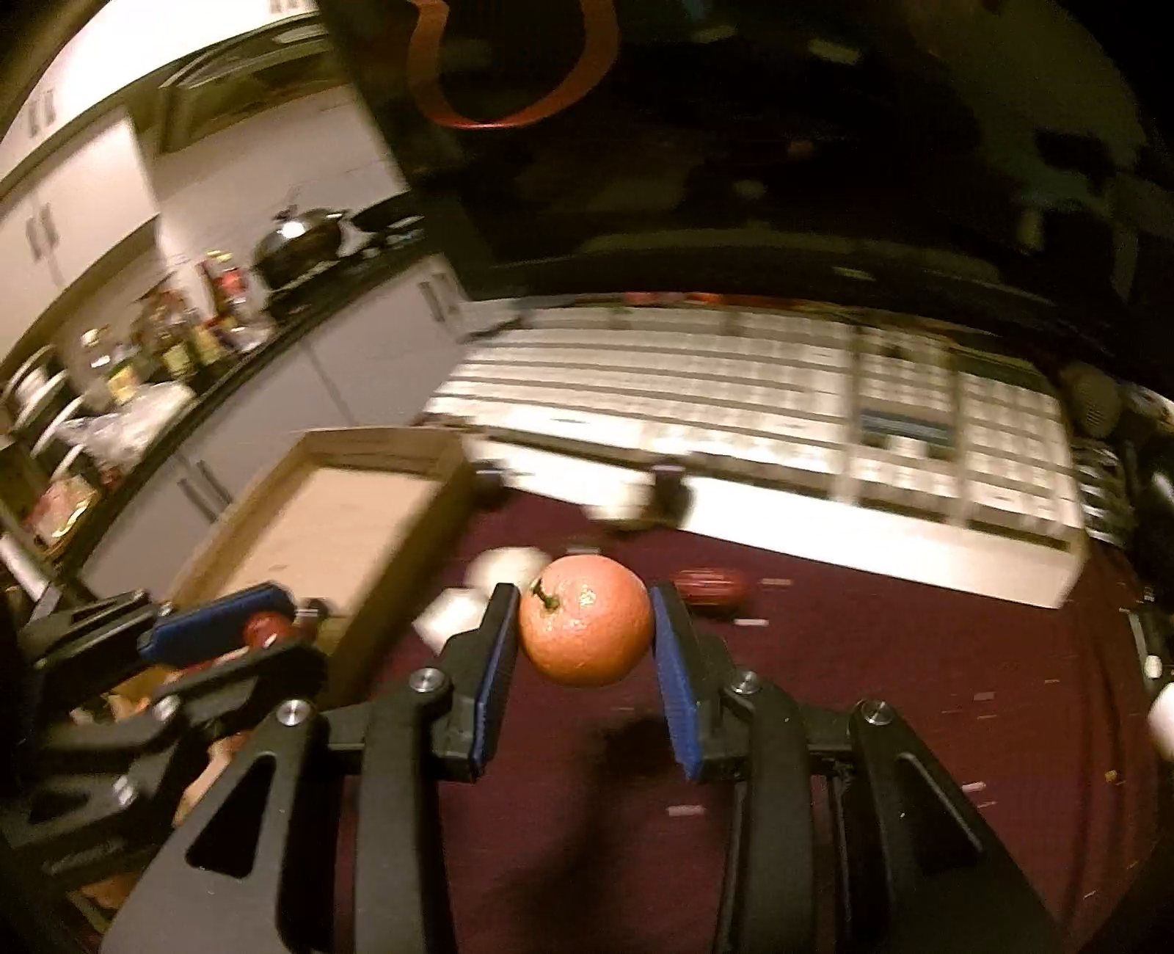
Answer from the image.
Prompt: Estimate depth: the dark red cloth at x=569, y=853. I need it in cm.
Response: Approximately 12.2 cm

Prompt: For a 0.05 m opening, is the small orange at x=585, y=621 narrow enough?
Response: Yes

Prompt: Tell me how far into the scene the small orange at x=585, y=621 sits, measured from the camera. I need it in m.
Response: Approximately 0.103 m

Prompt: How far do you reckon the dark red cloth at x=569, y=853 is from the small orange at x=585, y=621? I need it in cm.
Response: Approximately 10.1 cm

